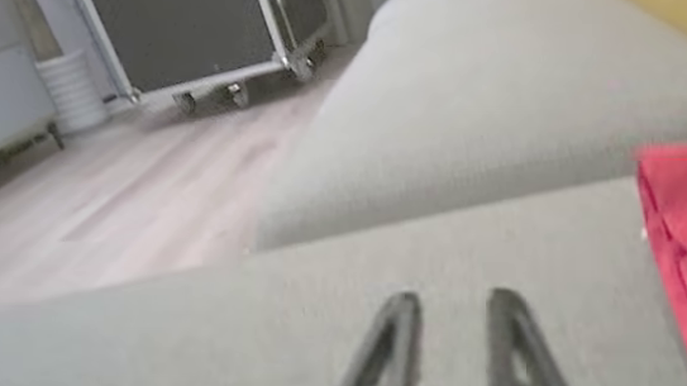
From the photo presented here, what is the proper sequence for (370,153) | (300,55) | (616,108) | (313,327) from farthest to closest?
(300,55), (370,153), (616,108), (313,327)

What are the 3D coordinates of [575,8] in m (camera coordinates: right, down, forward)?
(0.382, -0.306, 1.017)

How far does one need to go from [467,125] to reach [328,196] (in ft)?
0.52

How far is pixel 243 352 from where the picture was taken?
0.32m

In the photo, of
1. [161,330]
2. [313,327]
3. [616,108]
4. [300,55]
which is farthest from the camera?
[300,55]

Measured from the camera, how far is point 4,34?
134.92 inches

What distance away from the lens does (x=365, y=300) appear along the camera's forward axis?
0.33 metres

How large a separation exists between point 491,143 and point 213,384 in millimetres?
387

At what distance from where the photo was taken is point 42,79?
10.055 feet

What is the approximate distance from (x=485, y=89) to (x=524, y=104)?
0.07m

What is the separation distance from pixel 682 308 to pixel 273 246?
1.527ft

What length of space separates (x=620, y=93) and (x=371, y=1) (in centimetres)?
316.8

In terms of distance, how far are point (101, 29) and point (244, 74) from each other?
59.0 centimetres

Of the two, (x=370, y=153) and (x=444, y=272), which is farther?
(x=370, y=153)

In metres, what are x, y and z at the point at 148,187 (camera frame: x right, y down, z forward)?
(-0.609, -0.009, 2.122)

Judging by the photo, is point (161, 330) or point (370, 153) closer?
point (161, 330)

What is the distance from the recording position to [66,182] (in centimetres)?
250.6

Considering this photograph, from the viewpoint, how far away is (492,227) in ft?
1.24

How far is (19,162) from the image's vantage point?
314.0 centimetres

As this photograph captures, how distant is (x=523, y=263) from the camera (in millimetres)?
321

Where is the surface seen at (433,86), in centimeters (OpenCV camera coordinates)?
(11.0, -12.8, 76.5)

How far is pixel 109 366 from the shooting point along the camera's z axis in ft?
1.16

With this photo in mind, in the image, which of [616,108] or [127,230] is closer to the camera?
[616,108]
